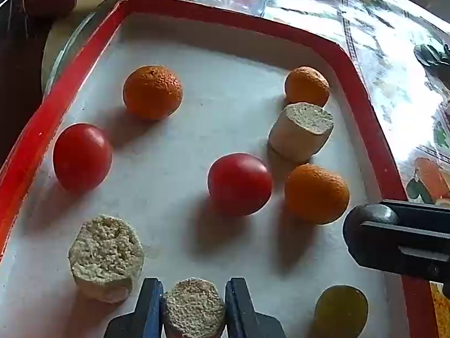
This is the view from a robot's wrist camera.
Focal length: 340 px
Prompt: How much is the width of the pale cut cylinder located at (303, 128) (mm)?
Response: ~33 mm.

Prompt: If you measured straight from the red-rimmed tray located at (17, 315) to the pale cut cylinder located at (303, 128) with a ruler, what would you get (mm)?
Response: ~177 mm.

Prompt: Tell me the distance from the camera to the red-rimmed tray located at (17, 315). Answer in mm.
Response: ~125 mm.

